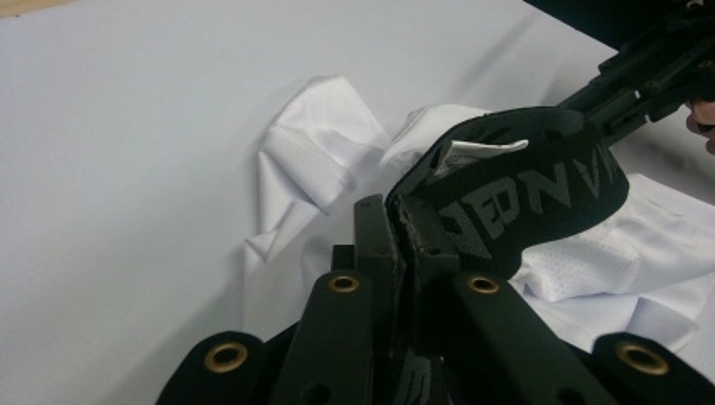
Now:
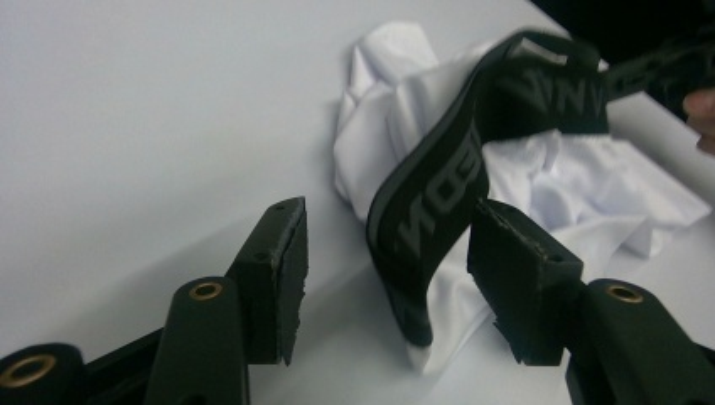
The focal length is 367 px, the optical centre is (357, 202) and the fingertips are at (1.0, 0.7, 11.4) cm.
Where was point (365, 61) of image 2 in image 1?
[275, 169]
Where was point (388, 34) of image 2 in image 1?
[305, 107]
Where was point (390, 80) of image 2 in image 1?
[313, 195]
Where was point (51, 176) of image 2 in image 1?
out of view
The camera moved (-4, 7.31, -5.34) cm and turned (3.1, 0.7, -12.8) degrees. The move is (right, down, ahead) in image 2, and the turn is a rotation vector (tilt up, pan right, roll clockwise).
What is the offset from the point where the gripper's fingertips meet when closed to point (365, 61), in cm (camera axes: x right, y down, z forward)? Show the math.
Same point in image 1: (275, 169)
Lens distortion: small
Without the rotation = (275, 169) rotated by (-3.1, -0.7, 12.8) degrees = (278, 171)
Disparity in y = 171 - 61 = 110 px
Pixels from centre = 171 - 202 = -31 px
Depth = (focal length * move down - pixels from centre * move ahead) / disparity = (367 * 7.31 - (-31) * (-5.34)) / 110 = (2682.77 - 165.54) / 110 = 2517.23 / 110 = 22.9 cm
Right of the camera = (x - centre x) * depth / focal length = (365 - 357) * 22.9 / 367 = 0.5 cm
Down from the camera = (y - centre y) * depth / focal length = (61 - 202) * 22.9 / 367 = -8.8 cm
From the fingertips = (right, down, depth) - fingertips = (0.5, -8.8, 22.9) - (1.0, 0.7, 11.4) = (-0.5, -9.5, 11.5) cm
Between the fingers? no
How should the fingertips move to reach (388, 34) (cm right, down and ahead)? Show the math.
Same point in image 1: (305, 107)
Lens distortion: small
Without the rotation = (305, 107) rotated by (-3.1, -0.7, 12.8) degrees = (321, 118)
Disparity in y = 118 - 34 = 84 px
Pixels from centre = 118 - 202 = -84 px
Depth = (focal length * move down - pixels from centre * move ahead) / disparity = (367 * 7.31 - (-84) * (-5.34)) / 84 = (2682.77 - 448.56) / 84 = 2234.21 / 84 = 26.6 cm
Right of the camera = (x - centre x) * depth / focal length = (388 - 357) * 26.6 / 367 = 2.2 cm
Down from the camera = (y - centre y) * depth / focal length = (34 - 202) * 26.6 / 367 = -12.2 cm
From the fingertips = (right, down, depth) - fingertips = (2.2, -12.2, 26.6) - (1.0, 0.7, 11.4) = (1.2, -12.9, 15.2) cm
Between the fingers? no
